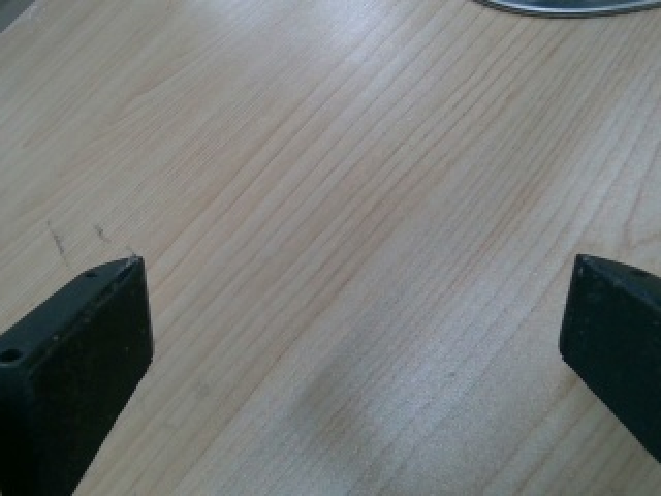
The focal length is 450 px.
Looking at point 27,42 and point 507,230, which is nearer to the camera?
point 507,230

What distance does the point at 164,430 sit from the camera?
15.0 cm

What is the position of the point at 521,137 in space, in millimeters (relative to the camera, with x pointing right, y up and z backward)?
(65, 38, -156)

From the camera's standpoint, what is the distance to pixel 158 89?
0.244m

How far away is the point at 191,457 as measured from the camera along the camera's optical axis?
0.470ft

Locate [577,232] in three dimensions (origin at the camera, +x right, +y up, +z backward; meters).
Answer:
(0.073, 0.005, -0.136)

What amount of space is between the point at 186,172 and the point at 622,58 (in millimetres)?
175

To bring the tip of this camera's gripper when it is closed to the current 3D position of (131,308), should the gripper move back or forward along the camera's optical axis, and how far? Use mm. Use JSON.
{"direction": "back", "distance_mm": 27}

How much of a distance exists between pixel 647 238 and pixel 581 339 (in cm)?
6.2

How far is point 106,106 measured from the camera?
0.838ft

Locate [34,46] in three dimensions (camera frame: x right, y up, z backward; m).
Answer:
(-0.231, 0.157, -0.334)

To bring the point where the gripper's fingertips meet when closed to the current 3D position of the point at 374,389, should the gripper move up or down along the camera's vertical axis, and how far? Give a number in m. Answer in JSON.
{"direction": "down", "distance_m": 0.035}

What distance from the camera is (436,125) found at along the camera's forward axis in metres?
0.170

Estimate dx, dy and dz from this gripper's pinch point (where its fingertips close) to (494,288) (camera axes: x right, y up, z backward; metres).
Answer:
(0.046, -0.005, -0.023)

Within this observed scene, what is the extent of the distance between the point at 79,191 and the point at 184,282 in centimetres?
9.9

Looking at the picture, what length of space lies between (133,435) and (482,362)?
4.70 inches

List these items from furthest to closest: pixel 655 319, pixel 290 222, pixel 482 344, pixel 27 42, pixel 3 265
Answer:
pixel 27 42
pixel 3 265
pixel 290 222
pixel 482 344
pixel 655 319

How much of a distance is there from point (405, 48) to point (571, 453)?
160 mm

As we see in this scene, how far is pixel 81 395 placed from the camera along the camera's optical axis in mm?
70

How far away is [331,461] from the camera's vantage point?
0.129 meters

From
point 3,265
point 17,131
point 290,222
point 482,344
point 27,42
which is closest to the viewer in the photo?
point 482,344

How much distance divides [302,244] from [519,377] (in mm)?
83

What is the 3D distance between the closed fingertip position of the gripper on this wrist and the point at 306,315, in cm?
4.3

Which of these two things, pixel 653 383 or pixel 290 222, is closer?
pixel 653 383

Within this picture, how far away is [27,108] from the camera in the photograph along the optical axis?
0.954 feet

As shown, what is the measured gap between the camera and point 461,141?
0.163 meters

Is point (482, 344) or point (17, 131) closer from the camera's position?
point (482, 344)
